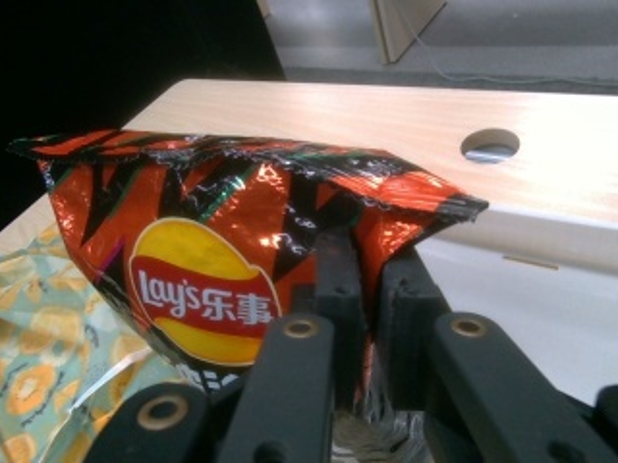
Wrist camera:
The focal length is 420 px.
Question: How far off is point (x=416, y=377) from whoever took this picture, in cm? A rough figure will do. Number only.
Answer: 8

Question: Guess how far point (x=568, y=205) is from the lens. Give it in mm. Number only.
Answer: 306

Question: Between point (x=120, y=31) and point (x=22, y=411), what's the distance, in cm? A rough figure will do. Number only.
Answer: 126

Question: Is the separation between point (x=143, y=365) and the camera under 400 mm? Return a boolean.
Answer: true

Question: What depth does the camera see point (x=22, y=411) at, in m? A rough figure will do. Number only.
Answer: 0.35

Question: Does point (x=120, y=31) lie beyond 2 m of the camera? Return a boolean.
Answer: false

